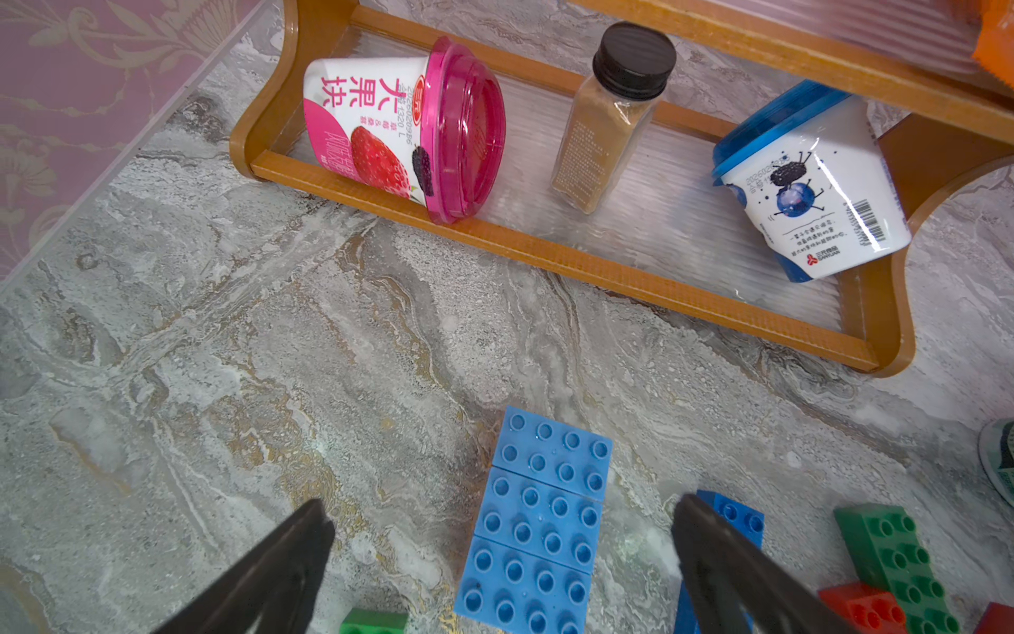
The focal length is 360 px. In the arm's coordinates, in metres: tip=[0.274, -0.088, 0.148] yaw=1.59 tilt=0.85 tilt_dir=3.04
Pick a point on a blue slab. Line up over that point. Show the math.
Blue slab: at (551, 452)
Spot straight below the gripper: (473, 483)
Error right in the image: about 0.039 m
Error up in the image: about 0.016 m
Image right, in the arm's axes = (cos(yaw), sin(yaw)) = (cos(1.59), sin(1.59)) = (-0.019, 1.000)
Image up, in the arm's axes = (-sin(yaw), cos(yaw)) = (-1.000, -0.019)
Move = error right * image right + error up * image up = 0.039 * (-0.019, 1.000) + 0.016 * (-1.000, -0.019) = (-0.017, 0.039) m
Goal = tip + move = (0.274, -0.088) + (-0.017, 0.039) = (0.257, -0.049) m
Length of the move = sqrt((-0.017)^2 + 0.039^2) = 0.043 m
Lined up before moving (within 0.02 m)? 0.043 >= 0.02, so no
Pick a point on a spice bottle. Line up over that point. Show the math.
Spice bottle: at (618, 98)
Spot straight below the gripper: (473, 483)
Error right in the image: about 0.068 m
Error up in the image: about 0.188 m
Image right, in the arm's axes = (cos(yaw), sin(yaw)) = (cos(1.59), sin(1.59)) = (-0.019, 1.000)
Image up, in the arm's axes = (-sin(yaw), cos(yaw)) = (-1.000, -0.019)
Move = error right * image right + error up * image up = 0.068 * (-0.019, 1.000) + 0.188 * (-1.000, -0.019) = (-0.189, 0.064) m
Goal = tip + move = (0.274, -0.088) + (-0.189, 0.064) = (0.085, -0.024) m
Length of the move = sqrt((-0.189)^2 + 0.064^2) = 0.200 m
Lined up before moving (within 0.02 m)? 0.200 >= 0.02, so no
